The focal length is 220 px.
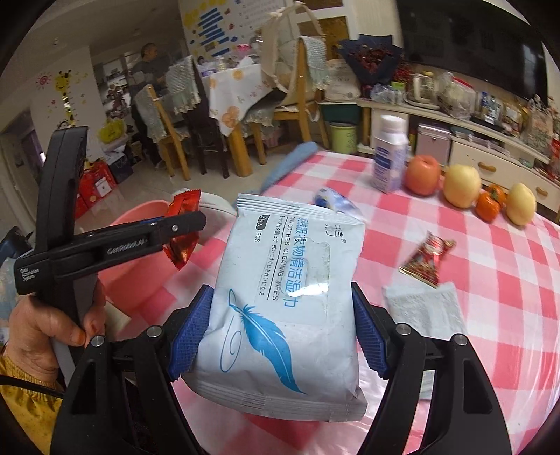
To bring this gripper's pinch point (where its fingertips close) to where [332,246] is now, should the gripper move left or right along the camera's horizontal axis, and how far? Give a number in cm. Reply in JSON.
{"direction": "right", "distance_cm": 2.7}

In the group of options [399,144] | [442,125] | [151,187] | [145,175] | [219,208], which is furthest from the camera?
[145,175]

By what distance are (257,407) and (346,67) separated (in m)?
1.72

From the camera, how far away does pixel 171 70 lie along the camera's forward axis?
100.3 cm

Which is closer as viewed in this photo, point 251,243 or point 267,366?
point 267,366

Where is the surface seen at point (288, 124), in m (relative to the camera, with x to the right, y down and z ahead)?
(0.068, -0.999, 1.829)

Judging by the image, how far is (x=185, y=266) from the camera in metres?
0.30

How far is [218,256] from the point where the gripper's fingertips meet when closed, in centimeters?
19.8

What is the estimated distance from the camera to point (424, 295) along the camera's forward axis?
0.20m

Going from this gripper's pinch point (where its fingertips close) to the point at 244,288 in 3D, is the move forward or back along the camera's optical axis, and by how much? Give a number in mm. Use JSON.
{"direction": "back", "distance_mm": 28}

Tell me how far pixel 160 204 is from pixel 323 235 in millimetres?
345

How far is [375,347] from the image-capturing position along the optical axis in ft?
0.22

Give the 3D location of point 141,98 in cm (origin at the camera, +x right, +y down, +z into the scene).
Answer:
(-112.6, -107.1, 121.6)

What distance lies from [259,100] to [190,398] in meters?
1.55

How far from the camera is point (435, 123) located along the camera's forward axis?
967 millimetres

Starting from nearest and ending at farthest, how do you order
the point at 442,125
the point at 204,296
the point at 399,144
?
the point at 204,296 → the point at 399,144 → the point at 442,125

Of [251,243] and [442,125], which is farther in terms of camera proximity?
[442,125]

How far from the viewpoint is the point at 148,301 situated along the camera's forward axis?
255 millimetres

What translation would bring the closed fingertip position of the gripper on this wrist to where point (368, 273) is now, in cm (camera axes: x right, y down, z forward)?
(10.3, 1.4, 11.2)

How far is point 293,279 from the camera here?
104 mm

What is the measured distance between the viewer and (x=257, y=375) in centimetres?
7.3

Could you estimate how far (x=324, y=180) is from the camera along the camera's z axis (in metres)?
0.42

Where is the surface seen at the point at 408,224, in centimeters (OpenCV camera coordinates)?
(19.5, -1.2, 29.0)

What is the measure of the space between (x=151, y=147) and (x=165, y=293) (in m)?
2.37

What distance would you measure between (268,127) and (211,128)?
46.3 cm

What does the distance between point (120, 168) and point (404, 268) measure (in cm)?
329.2

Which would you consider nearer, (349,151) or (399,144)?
(399,144)
